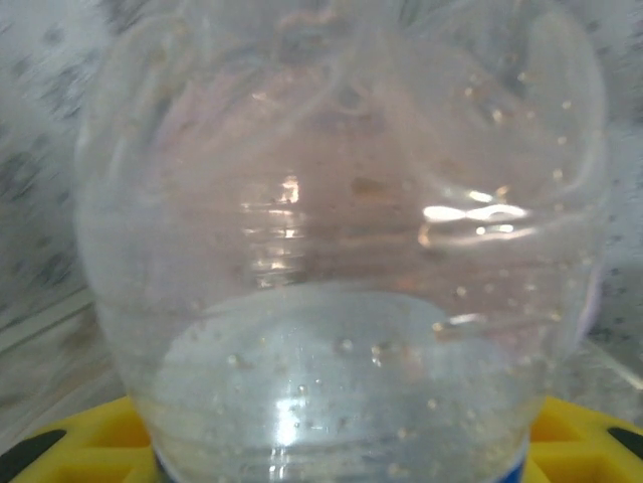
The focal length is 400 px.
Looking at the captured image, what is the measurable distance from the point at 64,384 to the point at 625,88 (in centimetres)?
72.1

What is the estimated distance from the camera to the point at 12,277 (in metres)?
0.393

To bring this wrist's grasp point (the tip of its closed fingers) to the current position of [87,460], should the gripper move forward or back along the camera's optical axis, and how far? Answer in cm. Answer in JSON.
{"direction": "back", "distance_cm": 3.5}

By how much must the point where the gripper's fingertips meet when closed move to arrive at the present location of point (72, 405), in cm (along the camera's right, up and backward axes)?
(-24.7, -12.2, -28.4)

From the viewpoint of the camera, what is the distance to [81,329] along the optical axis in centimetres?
42.7

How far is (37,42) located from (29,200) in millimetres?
142

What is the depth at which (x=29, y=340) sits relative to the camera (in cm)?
40.7

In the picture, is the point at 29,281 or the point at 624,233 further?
the point at 624,233

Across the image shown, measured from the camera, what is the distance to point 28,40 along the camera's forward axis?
284 millimetres

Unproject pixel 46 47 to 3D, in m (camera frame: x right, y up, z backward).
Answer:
(-0.211, 0.147, -0.294)

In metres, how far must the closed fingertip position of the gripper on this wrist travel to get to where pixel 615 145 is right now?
0.595

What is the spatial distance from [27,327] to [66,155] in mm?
198

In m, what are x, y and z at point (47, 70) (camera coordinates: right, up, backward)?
(-0.218, 0.134, -0.305)

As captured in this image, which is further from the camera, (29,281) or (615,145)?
(615,145)

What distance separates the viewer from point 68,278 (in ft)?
1.475

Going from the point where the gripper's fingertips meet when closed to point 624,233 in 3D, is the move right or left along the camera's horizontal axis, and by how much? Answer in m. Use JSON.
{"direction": "right", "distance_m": 0.425}

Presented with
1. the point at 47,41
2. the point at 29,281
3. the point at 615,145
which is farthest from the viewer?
the point at 615,145

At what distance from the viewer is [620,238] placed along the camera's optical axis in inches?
22.17

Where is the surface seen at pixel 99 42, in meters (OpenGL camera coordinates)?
(-0.186, 0.164, -0.320)

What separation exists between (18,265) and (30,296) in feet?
0.172

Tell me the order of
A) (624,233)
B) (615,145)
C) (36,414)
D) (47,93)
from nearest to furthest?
(47,93)
(36,414)
(615,145)
(624,233)

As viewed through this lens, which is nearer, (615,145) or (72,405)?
(72,405)

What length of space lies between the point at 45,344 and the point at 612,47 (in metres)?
0.732

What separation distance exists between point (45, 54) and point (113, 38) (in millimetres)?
53

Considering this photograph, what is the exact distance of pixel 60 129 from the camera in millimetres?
339

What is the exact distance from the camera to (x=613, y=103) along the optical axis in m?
0.500

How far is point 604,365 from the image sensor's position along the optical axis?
1.859 feet
